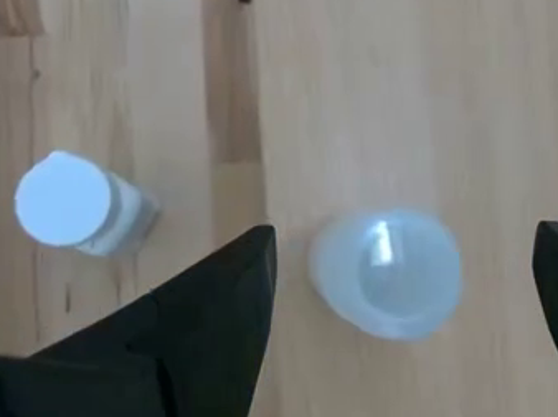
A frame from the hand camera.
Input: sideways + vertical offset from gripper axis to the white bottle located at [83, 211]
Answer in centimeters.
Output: left by 12.8 cm, then down by 4.6 cm
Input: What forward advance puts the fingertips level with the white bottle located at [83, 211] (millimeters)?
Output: 110 mm
